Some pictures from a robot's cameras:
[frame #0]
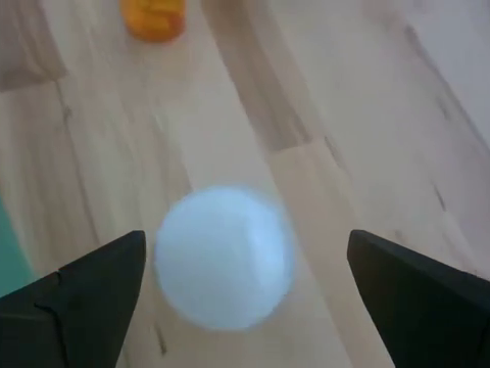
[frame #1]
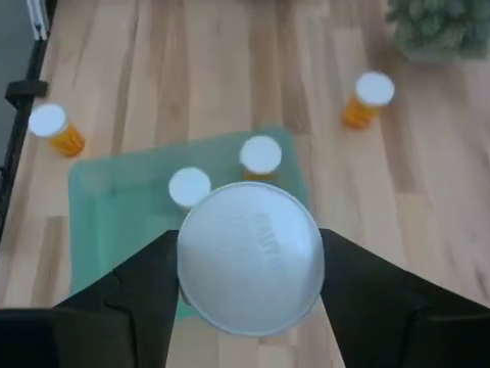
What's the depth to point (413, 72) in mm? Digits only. 502
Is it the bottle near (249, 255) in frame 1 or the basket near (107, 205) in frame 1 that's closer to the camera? bottle
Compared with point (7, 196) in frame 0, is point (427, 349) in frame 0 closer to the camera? Yes
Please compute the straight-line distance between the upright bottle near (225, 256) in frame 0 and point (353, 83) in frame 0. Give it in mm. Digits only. 157
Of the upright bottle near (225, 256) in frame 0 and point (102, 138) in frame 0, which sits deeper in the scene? point (102, 138) in frame 0
